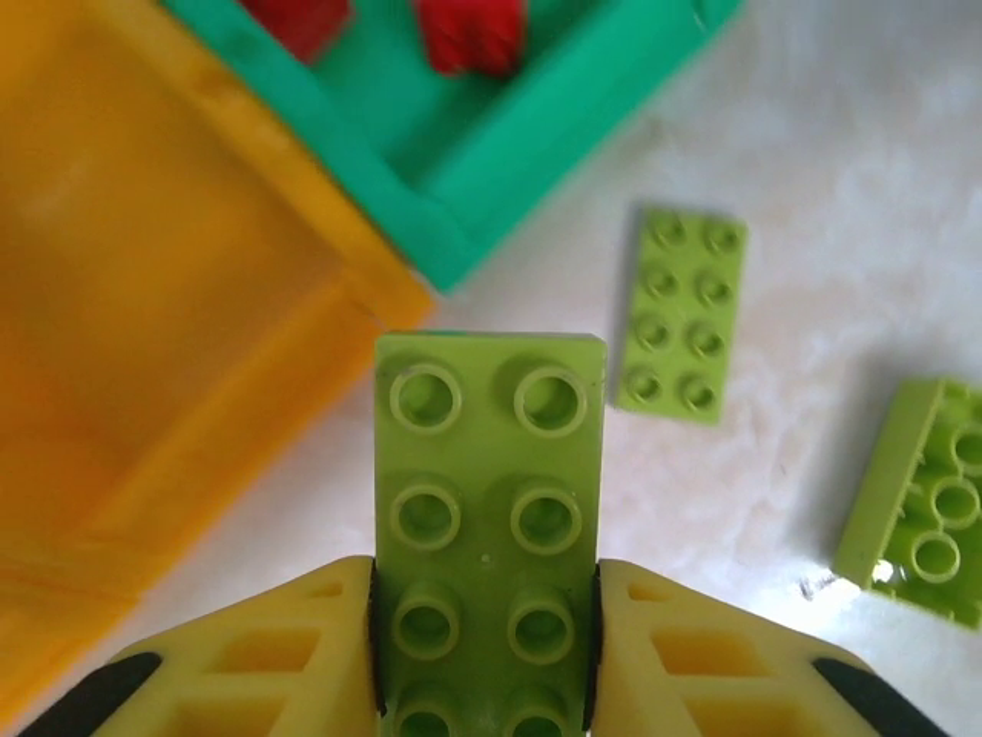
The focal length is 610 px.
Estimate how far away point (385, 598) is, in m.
0.083
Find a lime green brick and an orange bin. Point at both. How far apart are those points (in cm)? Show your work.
Lime green brick: at (488, 421), depth ≈ 8.1 cm
Orange bin: at (200, 290), depth ≈ 20.0 cm
Gap in the image plane ≈ 10.1 cm
Depth gap = 20.0 − 8.1 = 11.9 cm
Straight-line distance = √(gap in the image plane² + depth gap²) = √(10.1² + 11.9²) = 15.6 cm
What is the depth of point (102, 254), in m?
0.203
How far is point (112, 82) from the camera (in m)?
0.207
